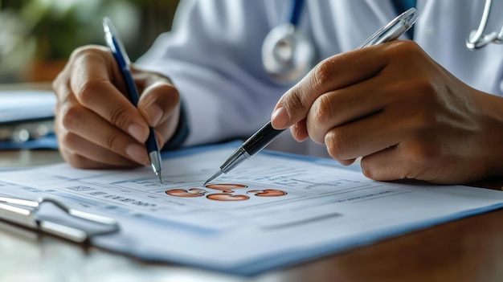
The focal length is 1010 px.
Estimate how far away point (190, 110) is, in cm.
78.3
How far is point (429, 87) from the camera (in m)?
0.554
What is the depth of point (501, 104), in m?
0.594
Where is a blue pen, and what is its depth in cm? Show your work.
Position in the image: (130, 87)
Opposite edges: (106, 18), (161, 181)
Size in the image = √((161 − 106)² + (181 − 18)²) = 172 px
Physical size ≈ 11.4 cm
Distance = focal length × physical size / size in the image = 1010 × 11.4 / 172 = 66.9 cm
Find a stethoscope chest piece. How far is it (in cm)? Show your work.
Position in the image: (287, 54)
Opposite edges: (284, 24), (290, 82)
Size in the image = √((290 − 284)² + (82 − 24)²) = 58 px
Physical size ≈ 4.8 cm
Distance = focal length × physical size / size in the image = 1010 × 4.8 / 58 = 83.6 cm
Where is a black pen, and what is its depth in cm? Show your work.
Position in the image: (272, 133)
Opposite edges: (203, 185), (415, 10)
Size in the image = √((415 − 203)² + (185 − 10)²) = 275 px
Physical size ≈ 15.7 cm
Distance = focal length × physical size / size in the image = 1010 × 15.7 / 275 = 57.7 cm
